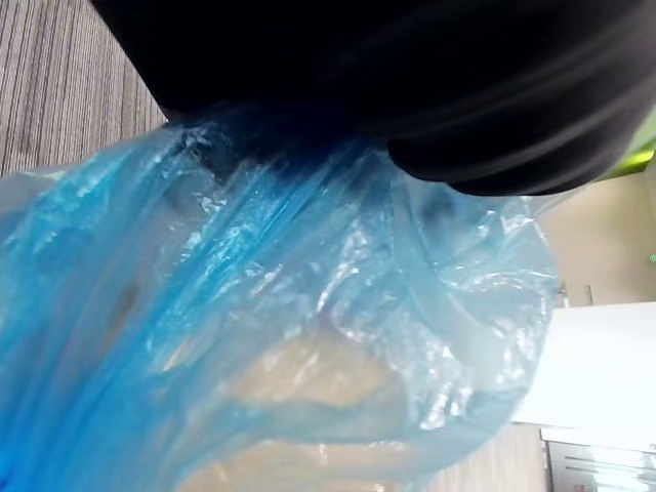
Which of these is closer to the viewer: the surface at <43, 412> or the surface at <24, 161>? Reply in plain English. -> The nearer to the camera, of the surface at <43, 412> and the surface at <24, 161>, is the surface at <43, 412>.
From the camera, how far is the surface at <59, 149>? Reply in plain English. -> Seen from the camera, the surface at <59, 149> lies at a depth of 54.3 cm.
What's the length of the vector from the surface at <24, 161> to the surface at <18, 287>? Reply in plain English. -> Measured in 3D, the distance from the surface at <24, 161> to the surface at <18, 287> is 57.6 cm.
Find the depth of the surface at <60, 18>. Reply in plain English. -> Looking through the camera, the surface at <60, 18> is about 56.4 cm away.
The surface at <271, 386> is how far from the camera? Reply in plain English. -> The surface at <271, 386> appears at a camera distance of 15.3 cm.
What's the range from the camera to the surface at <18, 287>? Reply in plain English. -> The depth of the surface at <18, 287> is 11.3 cm.
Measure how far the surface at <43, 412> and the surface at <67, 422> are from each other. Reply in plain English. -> The direct distance between the surface at <43, 412> and the surface at <67, 422> works out to 0.8 cm.
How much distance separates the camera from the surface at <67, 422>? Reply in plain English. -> From the lens, the surface at <67, 422> is about 10.0 cm away.
